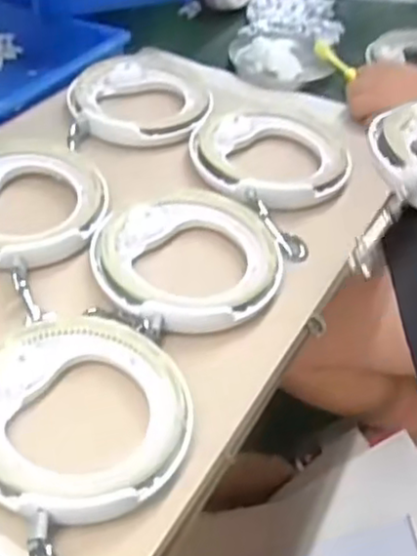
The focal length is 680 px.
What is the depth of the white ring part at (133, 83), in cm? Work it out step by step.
Edge pixels: (66, 105), (211, 95)
True span ≈ 13.7 cm
Span in pixels = √((211 - 66)² + (105 - 95)²) = 145 px
Depth = focal length × true span / span in pixels = 680 × 13.7 / 145 = 64.2 cm
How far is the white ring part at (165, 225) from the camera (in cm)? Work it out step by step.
Edge pixels: (90, 262), (284, 262)
True span ≈ 13.8 cm
Span in pixels = 284 - 90 = 194 px
Depth = focal length × true span / span in pixels = 680 × 13.8 / 194 = 48.4 cm
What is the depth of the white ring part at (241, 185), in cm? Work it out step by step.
Edge pixels: (188, 148), (352, 166)
True span ≈ 14.1 cm
Span in pixels = √((352 - 188)² + (166 - 148)²) = 165 px
Depth = focal length × true span / span in pixels = 680 × 14.1 / 165 = 58.1 cm
